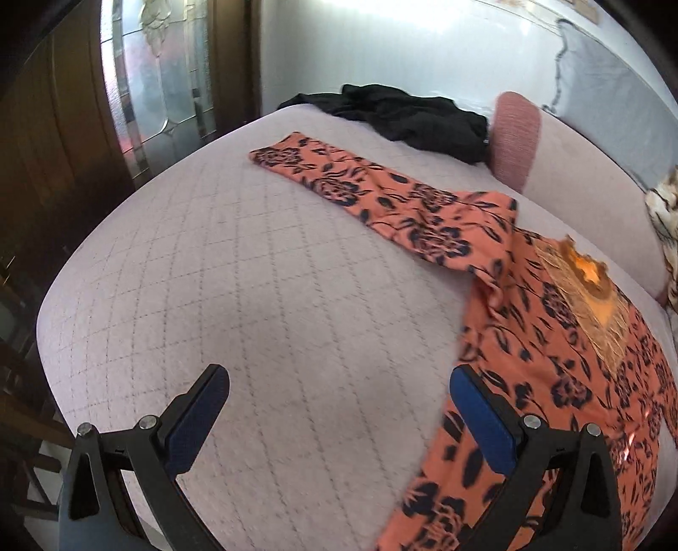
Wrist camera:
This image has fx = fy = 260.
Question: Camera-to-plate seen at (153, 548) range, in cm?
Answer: Not in this picture

